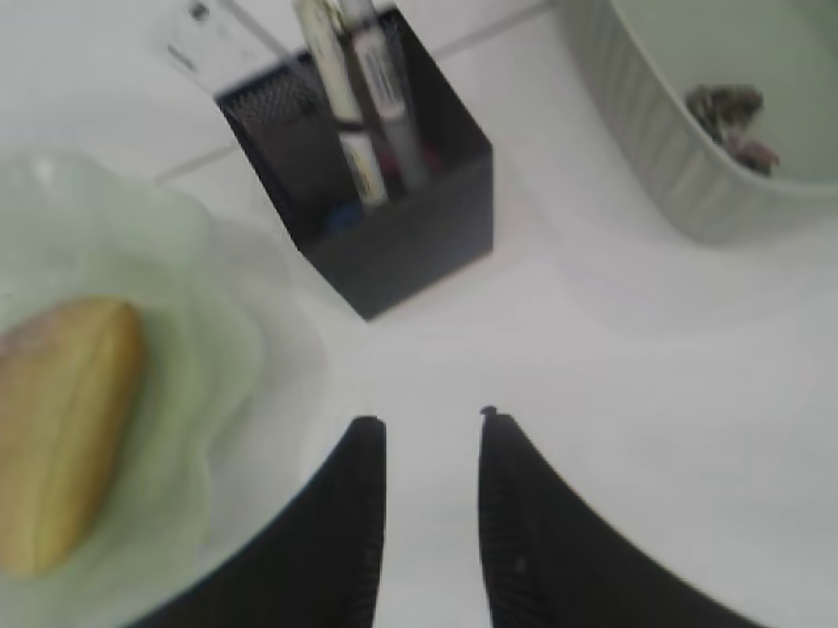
How far is it from the fingertips to the ruler @ (x=216, y=45)?
6.2 inches.
